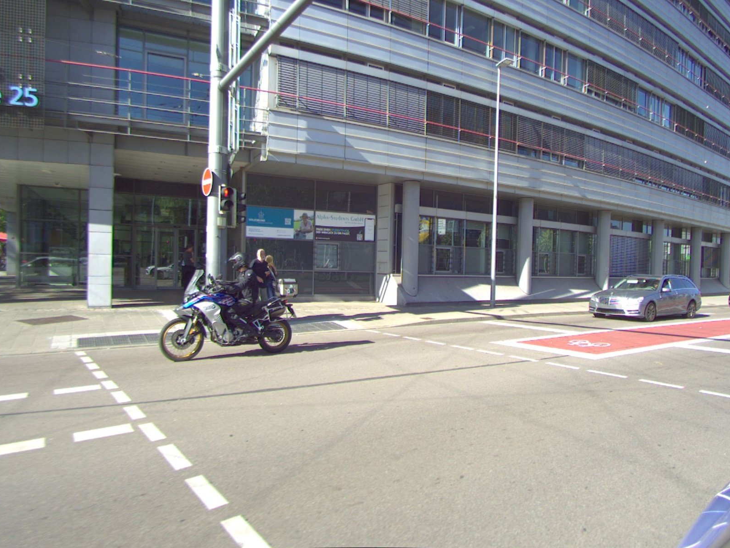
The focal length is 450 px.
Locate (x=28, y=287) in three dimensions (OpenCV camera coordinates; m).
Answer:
(-12.23, 0.48, 16.58)

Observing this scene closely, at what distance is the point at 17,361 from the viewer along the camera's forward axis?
706cm

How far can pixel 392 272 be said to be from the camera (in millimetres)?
16317

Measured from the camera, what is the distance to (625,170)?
22.5m

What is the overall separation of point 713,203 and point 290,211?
2775cm

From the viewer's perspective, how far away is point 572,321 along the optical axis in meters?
13.2

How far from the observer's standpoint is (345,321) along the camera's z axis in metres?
12.0

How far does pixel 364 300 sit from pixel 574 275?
11.1 meters

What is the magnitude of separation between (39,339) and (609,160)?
2252cm

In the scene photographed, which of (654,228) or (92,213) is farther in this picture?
(654,228)

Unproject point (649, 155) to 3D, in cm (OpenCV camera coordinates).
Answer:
(1461, -587, 2309)

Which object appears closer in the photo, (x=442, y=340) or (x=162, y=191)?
(x=442, y=340)

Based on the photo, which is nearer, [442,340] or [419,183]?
[442,340]

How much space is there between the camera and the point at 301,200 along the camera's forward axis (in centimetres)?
1589

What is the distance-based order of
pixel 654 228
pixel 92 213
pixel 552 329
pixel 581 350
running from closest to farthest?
1. pixel 581 350
2. pixel 552 329
3. pixel 92 213
4. pixel 654 228

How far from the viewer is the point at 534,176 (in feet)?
59.5

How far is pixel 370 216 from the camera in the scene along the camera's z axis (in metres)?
16.9

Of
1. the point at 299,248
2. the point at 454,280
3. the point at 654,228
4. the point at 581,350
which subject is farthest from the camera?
the point at 654,228

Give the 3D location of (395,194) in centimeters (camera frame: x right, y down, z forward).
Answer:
(111, -278, 1643)

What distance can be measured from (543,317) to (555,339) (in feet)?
15.3

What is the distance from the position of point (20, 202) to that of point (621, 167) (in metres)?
25.5

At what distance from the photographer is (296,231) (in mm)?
15840

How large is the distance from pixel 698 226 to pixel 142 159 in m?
32.2
